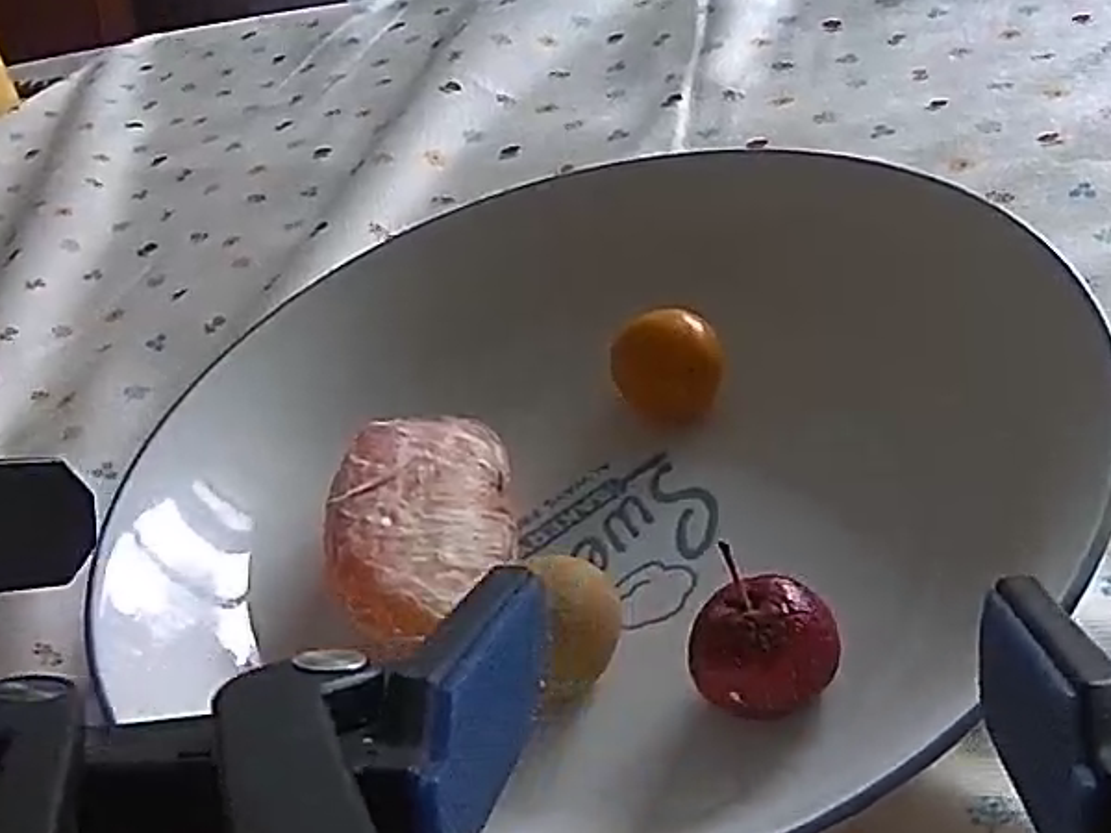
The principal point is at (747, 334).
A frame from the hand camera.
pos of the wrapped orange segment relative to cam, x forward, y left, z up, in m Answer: (0.274, 0.068, -0.048)
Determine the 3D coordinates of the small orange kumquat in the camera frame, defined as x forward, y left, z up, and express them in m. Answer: (0.301, 0.019, -0.020)
